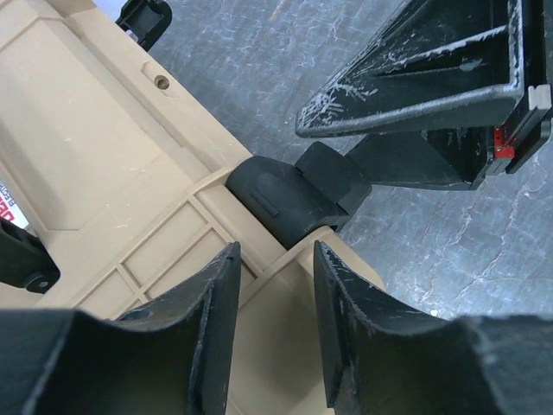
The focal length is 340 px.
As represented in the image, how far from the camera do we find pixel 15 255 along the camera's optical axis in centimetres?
15.8

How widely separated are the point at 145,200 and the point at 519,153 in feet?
0.569

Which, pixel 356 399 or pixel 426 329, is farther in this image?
pixel 356 399

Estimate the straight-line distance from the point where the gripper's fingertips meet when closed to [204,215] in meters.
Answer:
0.038

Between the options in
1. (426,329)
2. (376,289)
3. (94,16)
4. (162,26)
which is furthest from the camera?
(162,26)

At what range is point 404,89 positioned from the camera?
0.125 meters

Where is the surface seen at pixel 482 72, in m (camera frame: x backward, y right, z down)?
(-0.115, 0.069, -0.047)

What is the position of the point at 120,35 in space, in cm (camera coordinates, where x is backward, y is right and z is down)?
(-25.9, -12.5, -13.4)

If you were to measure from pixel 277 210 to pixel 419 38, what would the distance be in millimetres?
94

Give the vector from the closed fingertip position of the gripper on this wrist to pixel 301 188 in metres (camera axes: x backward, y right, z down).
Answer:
(-0.037, 0.013, -0.030)

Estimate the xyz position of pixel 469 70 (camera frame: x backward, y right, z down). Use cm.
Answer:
(-11.8, 6.6, -4.8)

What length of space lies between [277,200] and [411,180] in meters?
0.084

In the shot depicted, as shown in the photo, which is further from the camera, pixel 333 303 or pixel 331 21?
pixel 331 21

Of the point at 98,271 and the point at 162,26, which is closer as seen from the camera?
the point at 98,271

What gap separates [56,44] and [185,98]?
8.3 cm

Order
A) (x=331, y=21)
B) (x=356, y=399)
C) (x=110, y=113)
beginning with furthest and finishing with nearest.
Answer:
1. (x=331, y=21)
2. (x=110, y=113)
3. (x=356, y=399)

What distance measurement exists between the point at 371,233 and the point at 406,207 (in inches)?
1.88

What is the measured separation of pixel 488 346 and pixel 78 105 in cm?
22.5

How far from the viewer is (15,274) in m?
0.164

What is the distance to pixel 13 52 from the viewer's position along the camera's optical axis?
21.3cm

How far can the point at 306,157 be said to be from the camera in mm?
229

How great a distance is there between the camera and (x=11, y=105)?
0.660 feet

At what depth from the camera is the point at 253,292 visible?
0.478 feet

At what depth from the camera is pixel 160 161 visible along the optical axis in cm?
17.3

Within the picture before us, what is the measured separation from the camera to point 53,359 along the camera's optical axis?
32 mm

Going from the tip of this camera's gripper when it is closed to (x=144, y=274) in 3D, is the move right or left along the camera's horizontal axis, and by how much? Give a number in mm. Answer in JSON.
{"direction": "left", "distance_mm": 61}

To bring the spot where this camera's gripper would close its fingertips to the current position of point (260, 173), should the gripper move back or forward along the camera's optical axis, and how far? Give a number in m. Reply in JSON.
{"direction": "forward", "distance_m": 0.029}
